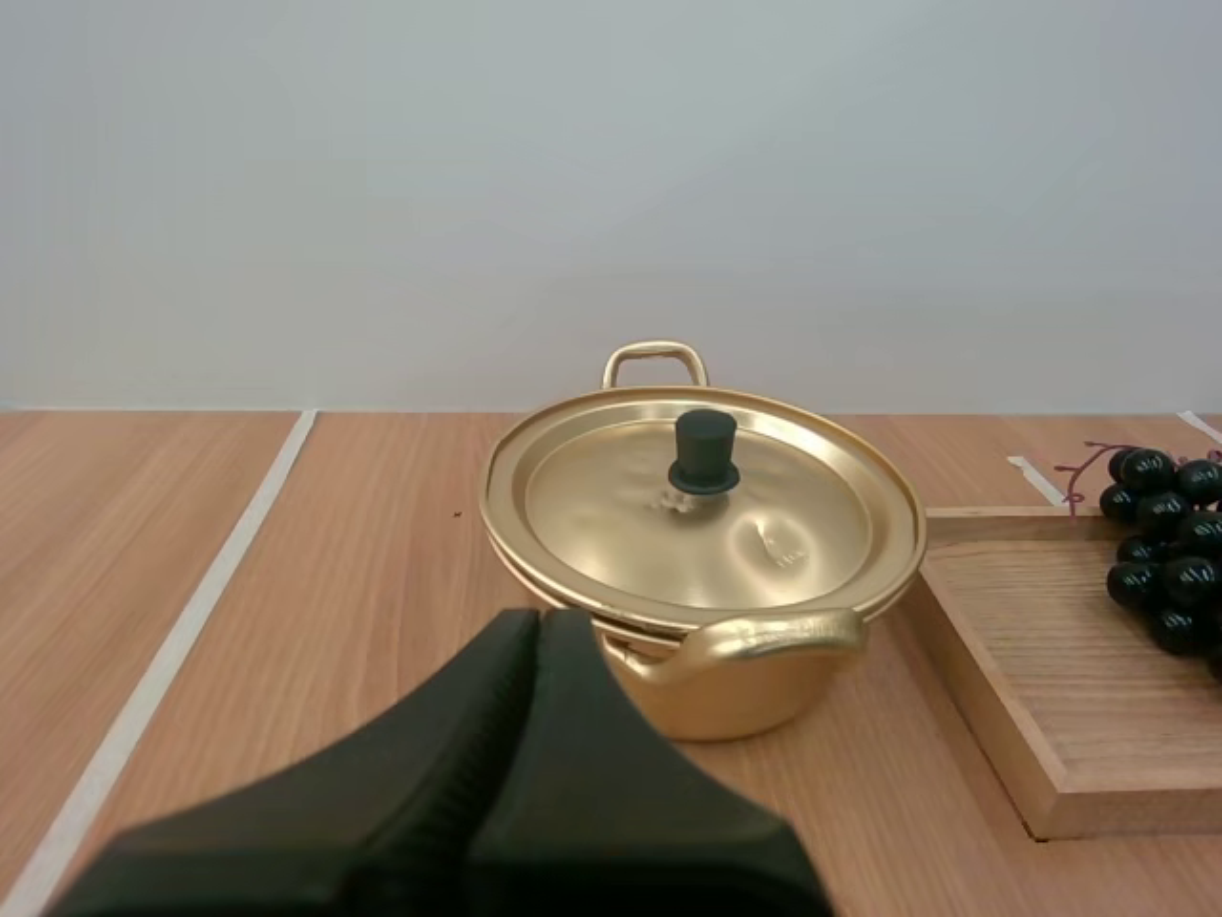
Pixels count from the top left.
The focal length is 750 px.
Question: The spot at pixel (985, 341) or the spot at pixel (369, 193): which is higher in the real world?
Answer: spot at pixel (369, 193)

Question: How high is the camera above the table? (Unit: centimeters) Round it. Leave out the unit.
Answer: 23

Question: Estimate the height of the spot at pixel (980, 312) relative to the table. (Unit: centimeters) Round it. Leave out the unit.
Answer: 7

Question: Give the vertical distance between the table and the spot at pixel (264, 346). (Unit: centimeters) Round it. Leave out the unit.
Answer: 4

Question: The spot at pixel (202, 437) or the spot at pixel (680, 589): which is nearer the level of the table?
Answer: spot at pixel (202, 437)

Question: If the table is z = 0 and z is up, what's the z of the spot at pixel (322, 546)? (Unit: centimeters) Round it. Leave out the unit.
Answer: 0

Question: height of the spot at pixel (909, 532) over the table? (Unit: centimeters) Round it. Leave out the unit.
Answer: 7

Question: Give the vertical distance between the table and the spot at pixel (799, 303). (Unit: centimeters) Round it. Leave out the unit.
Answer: 8

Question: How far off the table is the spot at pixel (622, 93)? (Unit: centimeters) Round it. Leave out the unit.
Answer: 19

